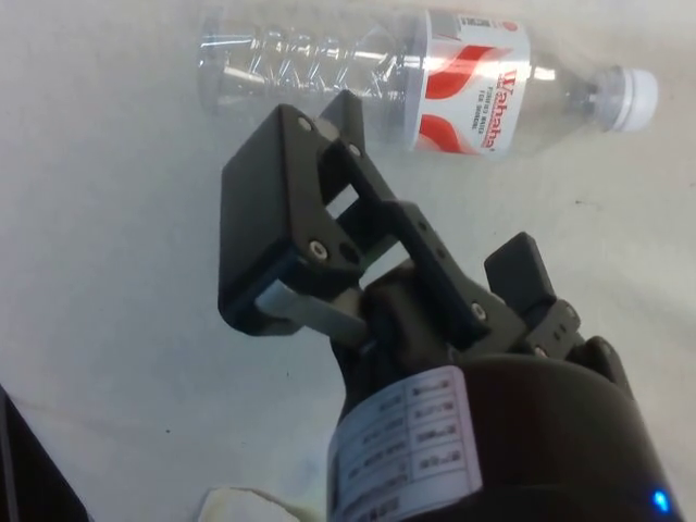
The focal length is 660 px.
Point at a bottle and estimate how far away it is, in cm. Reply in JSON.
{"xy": [448, 82], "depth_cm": 31.0}
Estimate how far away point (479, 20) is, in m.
0.323
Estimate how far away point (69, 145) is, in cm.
40.2
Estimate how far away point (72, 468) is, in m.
0.617
